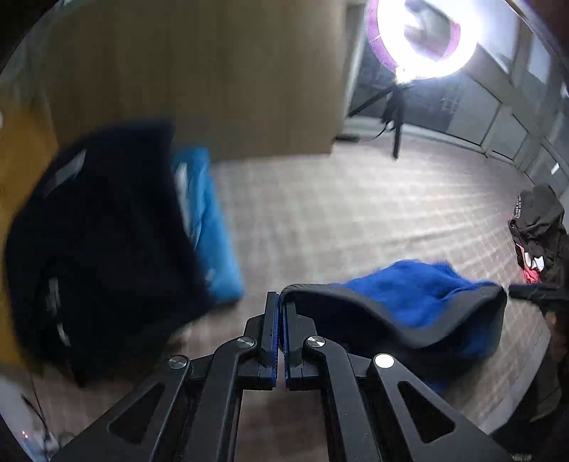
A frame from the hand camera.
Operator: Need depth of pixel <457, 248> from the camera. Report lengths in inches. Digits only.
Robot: 12.9
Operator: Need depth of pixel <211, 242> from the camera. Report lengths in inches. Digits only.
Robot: 9.9
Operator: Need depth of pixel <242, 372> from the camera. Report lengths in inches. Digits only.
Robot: 2.6
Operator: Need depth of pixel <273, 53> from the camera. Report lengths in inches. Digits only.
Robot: 10.6
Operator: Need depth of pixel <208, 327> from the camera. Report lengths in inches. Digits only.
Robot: 9.1
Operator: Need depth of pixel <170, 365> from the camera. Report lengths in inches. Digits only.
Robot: 2.4
